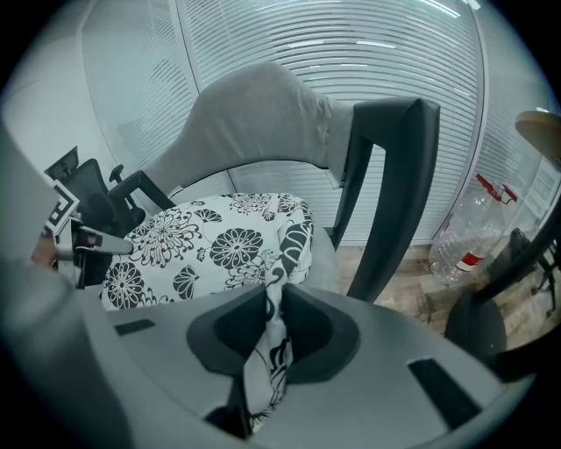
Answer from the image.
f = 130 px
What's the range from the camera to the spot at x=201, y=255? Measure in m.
0.190 m
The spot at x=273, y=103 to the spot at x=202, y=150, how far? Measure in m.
0.229 m
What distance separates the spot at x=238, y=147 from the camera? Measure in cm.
32.9 cm
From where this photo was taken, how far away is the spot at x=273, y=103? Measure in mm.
237 mm
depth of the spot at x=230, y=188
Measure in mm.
588 mm
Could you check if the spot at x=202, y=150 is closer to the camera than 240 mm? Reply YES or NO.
NO
